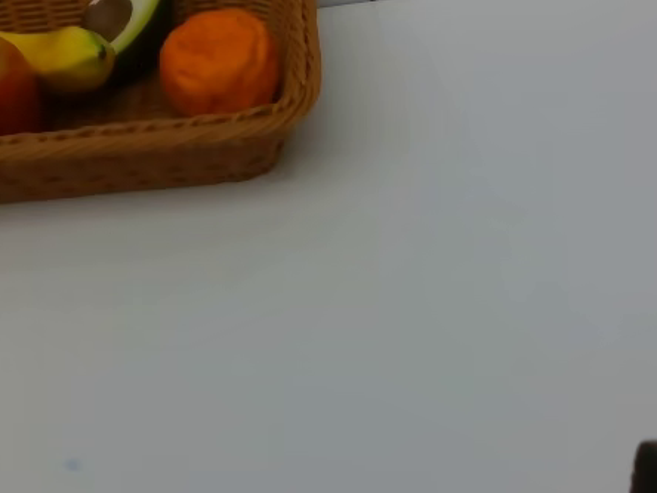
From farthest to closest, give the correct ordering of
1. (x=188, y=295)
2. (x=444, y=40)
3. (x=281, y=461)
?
(x=444, y=40)
(x=188, y=295)
(x=281, y=461)

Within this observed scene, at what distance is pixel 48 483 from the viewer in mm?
413

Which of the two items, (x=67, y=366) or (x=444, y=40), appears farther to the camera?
(x=444, y=40)

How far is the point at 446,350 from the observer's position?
0.448 m

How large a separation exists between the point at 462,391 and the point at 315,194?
16.0 cm

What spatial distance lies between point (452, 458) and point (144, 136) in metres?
0.230

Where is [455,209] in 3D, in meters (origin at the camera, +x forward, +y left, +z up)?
(0.515, -0.072, 0.021)

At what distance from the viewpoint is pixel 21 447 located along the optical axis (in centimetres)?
42.8

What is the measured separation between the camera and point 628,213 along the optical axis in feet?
1.648

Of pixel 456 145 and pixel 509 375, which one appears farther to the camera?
pixel 456 145

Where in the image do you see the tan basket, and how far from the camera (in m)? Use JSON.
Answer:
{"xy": [76, 162], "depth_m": 0.499}

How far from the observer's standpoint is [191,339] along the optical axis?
0.464 metres

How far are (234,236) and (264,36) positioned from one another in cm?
12.3

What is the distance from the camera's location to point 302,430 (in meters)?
0.423

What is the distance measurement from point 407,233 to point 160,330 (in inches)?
5.83

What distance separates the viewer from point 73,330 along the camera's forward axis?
47.5cm

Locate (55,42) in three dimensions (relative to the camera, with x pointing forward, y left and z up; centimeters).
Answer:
(53.5, 16.5, 12.3)

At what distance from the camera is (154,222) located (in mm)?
527
